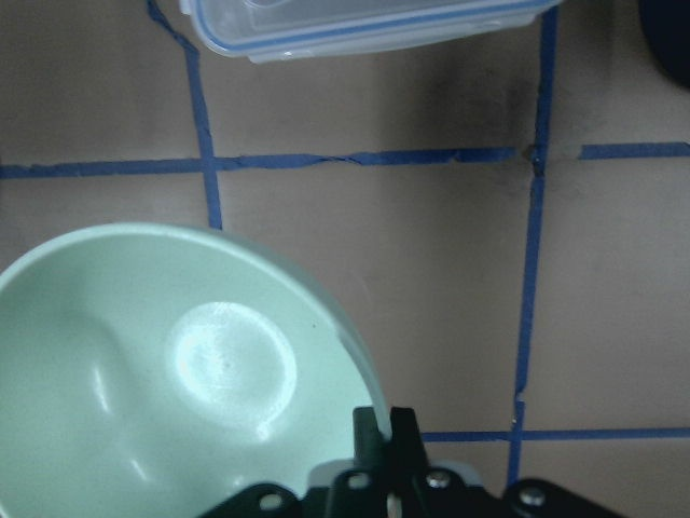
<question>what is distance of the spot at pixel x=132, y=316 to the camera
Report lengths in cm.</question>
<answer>Somewhere near 18.5 cm.</answer>
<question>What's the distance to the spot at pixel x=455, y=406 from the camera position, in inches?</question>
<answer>Roughly 16.5 in.</answer>
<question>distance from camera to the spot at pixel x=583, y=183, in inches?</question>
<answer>Close to 14.1 in.</answer>
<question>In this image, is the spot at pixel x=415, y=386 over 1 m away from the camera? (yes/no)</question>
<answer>No.</answer>
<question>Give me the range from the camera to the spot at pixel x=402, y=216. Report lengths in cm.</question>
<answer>Looks like 36.7 cm.</answer>
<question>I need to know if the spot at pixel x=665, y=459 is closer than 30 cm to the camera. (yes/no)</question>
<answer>No.</answer>
